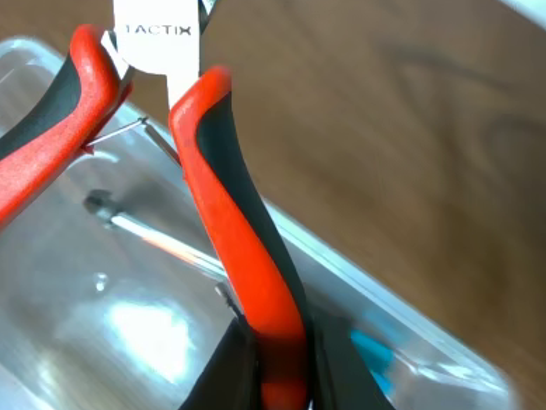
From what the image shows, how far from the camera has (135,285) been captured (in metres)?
0.316

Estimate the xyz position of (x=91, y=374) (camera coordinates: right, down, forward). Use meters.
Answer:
(-0.118, 0.110, 0.303)

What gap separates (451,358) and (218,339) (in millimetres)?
156

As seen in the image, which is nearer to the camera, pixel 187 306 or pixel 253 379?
pixel 253 379

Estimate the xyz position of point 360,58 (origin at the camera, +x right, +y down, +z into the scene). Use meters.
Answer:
(0.070, -0.117, 0.357)

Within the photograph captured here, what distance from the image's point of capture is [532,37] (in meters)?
0.361

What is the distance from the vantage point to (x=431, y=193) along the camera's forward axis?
13.04 inches

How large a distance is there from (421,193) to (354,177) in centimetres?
5.0

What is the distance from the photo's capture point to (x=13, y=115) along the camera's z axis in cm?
34.5

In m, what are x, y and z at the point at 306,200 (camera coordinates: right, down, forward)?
(0.025, -0.004, 0.330)

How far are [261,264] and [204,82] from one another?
0.111 feet

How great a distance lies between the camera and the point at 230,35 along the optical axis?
36.1 cm

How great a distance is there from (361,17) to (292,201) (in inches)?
6.52

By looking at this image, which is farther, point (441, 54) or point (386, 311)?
point (441, 54)

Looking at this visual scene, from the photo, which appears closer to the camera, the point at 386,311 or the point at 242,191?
the point at 242,191

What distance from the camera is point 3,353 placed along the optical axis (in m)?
0.306

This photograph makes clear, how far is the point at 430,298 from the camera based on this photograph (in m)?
0.314

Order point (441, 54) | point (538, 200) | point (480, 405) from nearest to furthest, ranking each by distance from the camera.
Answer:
point (480, 405) → point (538, 200) → point (441, 54)

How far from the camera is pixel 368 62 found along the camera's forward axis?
0.356 m

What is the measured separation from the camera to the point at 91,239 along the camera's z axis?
1.061ft

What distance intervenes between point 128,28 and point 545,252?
0.336 metres

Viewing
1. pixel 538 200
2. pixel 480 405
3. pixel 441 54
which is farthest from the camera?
pixel 441 54
